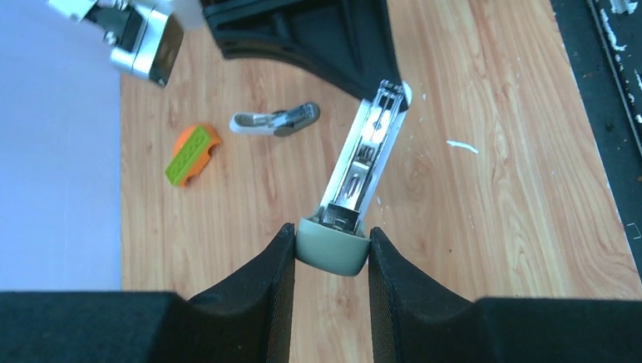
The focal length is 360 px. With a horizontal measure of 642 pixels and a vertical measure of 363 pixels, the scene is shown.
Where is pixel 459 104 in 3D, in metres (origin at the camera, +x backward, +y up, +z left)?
(-0.374, 0.082, -0.146)

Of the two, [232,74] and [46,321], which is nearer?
[46,321]

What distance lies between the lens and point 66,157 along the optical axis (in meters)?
0.609

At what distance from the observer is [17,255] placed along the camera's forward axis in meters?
0.521

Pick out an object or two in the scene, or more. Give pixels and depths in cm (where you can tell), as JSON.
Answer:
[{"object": "orange-and-green block", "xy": [194, 154], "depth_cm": 53.3}, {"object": "small stapler", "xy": [362, 163]}]

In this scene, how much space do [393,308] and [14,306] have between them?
60 millimetres

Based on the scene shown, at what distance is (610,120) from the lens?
305mm

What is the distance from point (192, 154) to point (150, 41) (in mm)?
351

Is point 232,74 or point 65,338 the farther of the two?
point 232,74

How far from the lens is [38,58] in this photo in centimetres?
61.1

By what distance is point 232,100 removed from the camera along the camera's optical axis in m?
0.554

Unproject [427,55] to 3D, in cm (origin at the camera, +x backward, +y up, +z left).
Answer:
(-40.1, 14.2, -12.0)

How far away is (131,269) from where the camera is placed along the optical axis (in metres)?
0.619

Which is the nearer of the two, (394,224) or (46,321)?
(46,321)

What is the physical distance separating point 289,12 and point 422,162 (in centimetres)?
23.5

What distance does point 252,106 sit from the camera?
0.529 meters

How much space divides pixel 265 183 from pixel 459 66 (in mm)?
282

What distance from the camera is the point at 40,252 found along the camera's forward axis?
1.787 ft
